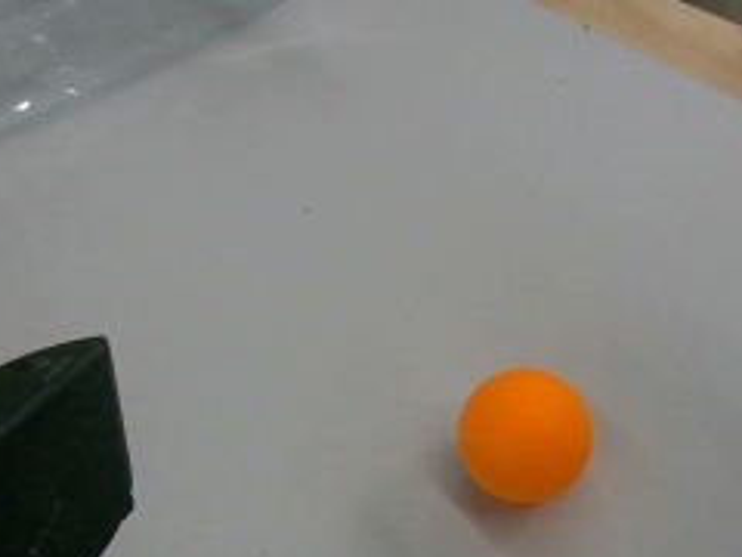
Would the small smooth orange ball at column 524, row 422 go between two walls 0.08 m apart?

yes

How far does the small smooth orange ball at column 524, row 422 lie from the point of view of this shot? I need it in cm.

Somewhere near 18.6 cm.

